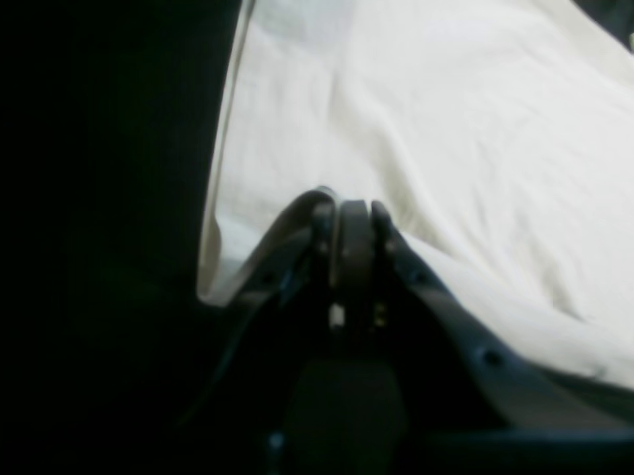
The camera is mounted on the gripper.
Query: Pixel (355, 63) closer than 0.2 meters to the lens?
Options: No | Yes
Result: No
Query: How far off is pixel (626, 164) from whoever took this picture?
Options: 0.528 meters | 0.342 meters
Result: 0.342 meters
